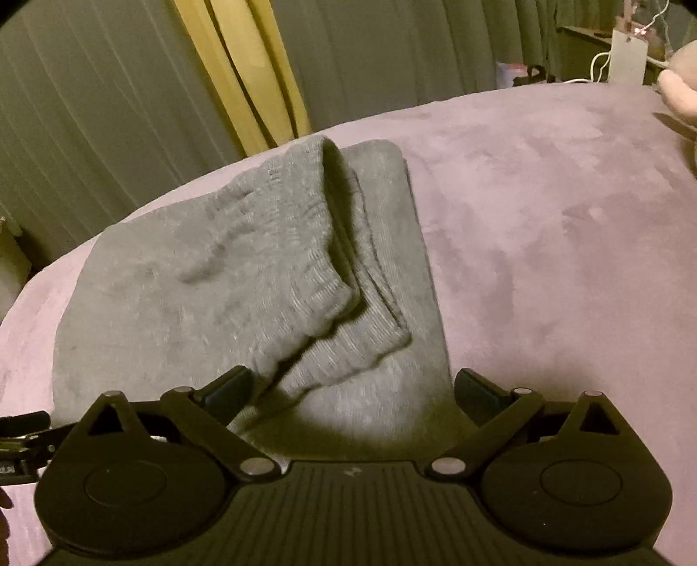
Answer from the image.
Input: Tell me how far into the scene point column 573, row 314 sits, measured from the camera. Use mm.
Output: 206 millimeters.
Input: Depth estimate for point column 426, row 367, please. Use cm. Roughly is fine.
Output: 18 centimeters.
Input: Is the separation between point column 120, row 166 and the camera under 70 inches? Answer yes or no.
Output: Yes.
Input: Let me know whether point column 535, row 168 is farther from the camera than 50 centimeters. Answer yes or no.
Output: No.
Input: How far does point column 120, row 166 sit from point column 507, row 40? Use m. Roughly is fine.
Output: 1.49 meters.
